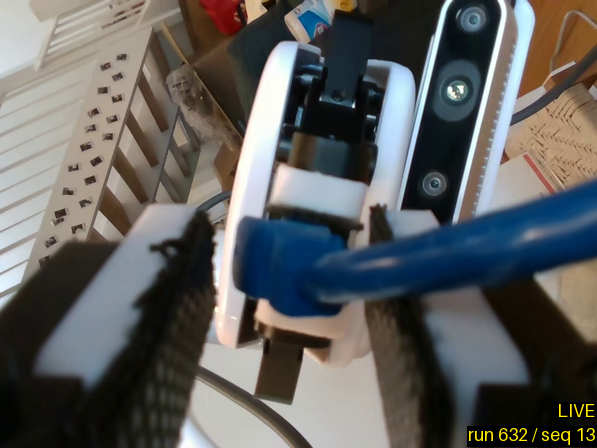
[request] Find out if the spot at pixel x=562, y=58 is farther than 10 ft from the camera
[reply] no
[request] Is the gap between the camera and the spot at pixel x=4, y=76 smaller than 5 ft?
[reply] no
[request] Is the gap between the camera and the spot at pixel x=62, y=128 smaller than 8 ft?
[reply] no
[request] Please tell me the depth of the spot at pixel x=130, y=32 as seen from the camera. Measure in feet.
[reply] Roughly 10.6 ft.
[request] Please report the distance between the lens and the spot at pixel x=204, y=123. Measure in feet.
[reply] Close to 11.0 ft.
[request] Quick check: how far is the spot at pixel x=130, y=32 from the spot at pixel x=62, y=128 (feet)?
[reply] 2.2 ft
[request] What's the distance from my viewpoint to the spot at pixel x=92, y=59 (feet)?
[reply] Around 10.4 ft.
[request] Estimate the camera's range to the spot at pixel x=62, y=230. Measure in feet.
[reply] Estimated at 9.7 ft.
